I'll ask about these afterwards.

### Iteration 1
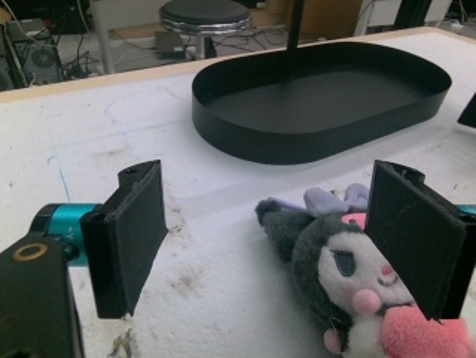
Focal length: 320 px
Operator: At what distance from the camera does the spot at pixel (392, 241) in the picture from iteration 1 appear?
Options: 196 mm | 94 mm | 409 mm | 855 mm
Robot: 94 mm

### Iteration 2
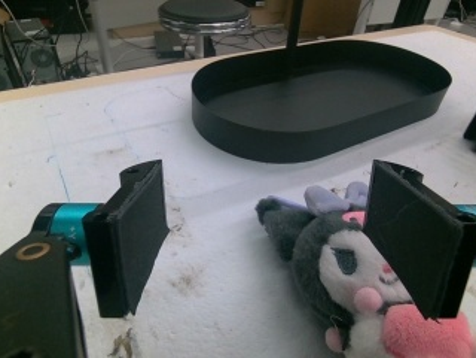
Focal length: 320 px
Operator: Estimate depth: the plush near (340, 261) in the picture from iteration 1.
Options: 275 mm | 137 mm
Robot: 137 mm
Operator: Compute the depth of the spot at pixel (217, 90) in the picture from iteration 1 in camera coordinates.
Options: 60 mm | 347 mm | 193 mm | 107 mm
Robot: 347 mm

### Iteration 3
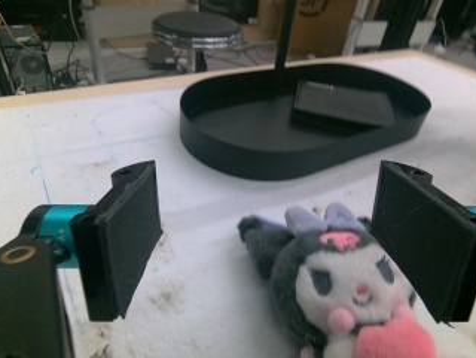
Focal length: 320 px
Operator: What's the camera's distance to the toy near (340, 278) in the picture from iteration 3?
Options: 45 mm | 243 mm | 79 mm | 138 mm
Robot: 138 mm
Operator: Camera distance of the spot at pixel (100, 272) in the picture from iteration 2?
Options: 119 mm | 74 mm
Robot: 74 mm
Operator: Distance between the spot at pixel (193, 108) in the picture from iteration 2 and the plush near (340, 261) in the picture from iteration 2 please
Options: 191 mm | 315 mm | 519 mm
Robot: 191 mm
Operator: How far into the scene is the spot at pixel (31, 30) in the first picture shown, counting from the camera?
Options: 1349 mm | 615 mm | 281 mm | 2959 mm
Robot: 1349 mm
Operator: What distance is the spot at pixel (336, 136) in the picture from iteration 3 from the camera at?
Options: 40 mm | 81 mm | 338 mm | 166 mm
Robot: 338 mm
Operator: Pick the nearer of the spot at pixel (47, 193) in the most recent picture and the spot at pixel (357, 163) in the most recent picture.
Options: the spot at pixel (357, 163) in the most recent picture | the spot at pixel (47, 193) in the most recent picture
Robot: the spot at pixel (47, 193) in the most recent picture
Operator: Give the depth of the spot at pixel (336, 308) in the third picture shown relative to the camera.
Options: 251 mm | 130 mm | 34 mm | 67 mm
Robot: 130 mm
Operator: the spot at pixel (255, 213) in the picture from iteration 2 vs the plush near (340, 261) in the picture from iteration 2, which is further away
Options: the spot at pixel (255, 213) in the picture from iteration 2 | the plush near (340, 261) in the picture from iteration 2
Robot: the spot at pixel (255, 213) in the picture from iteration 2
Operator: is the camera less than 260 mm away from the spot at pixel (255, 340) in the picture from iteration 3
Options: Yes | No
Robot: Yes
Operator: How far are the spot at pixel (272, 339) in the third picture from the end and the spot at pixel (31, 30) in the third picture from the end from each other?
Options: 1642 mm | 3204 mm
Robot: 1642 mm
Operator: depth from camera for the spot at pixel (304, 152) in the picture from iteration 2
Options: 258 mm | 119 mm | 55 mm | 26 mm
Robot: 258 mm
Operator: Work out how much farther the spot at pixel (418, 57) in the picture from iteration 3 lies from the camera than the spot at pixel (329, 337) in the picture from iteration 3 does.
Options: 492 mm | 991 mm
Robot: 492 mm
